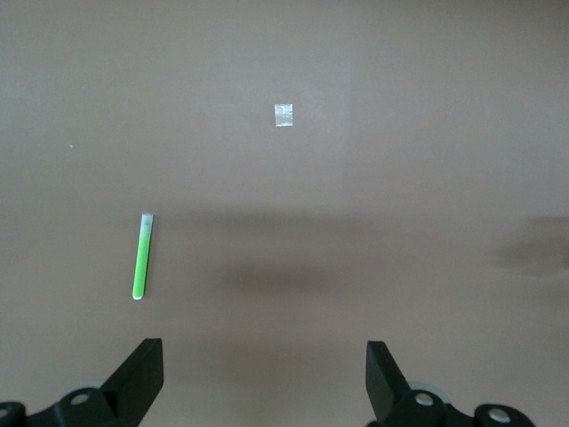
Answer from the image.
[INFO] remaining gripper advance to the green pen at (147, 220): 13.6 inches.
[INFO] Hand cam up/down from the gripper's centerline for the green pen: Up.
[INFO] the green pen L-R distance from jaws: 7.7 inches left.
